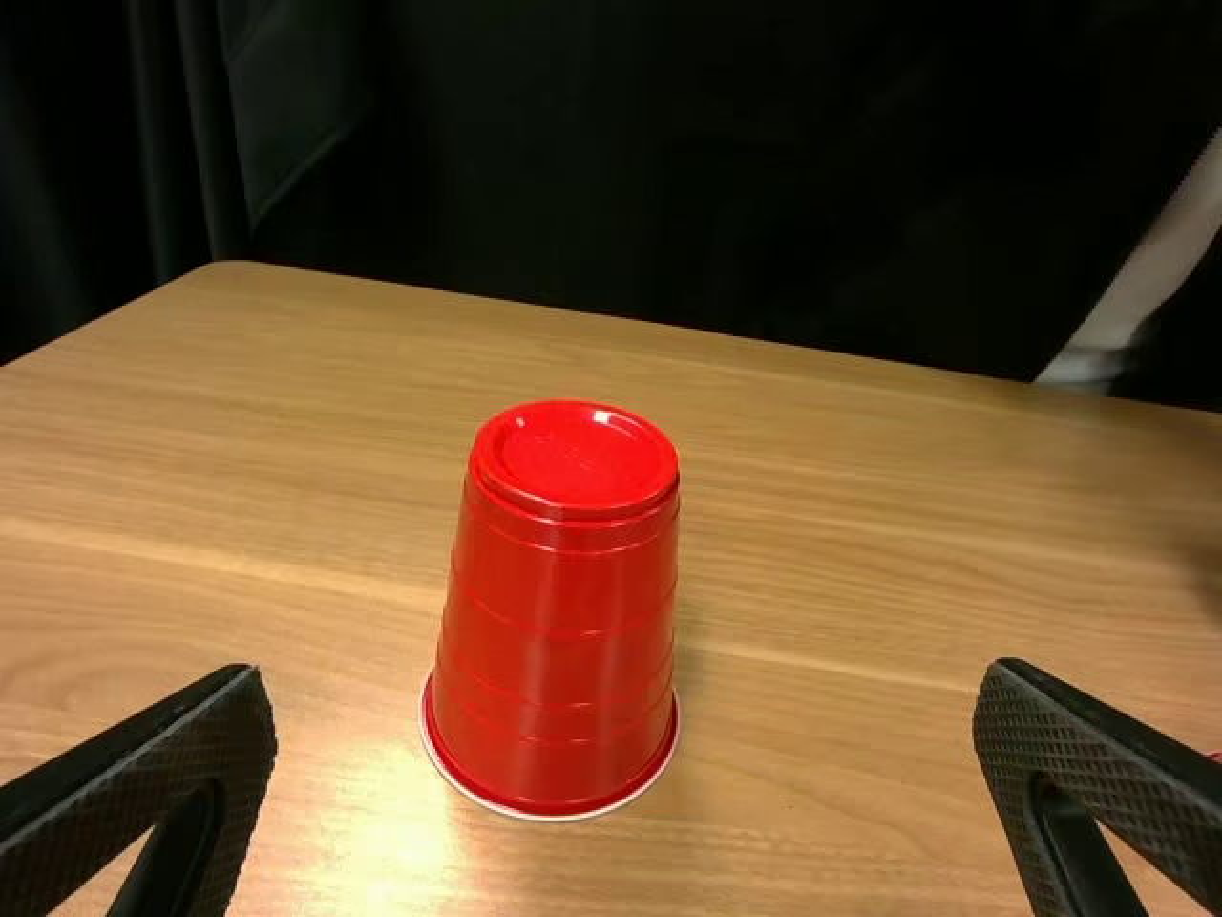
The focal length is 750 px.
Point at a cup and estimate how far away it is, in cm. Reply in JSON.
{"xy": [548, 707], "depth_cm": 22.3}
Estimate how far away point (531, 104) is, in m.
0.612
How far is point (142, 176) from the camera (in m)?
0.654
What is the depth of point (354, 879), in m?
0.220
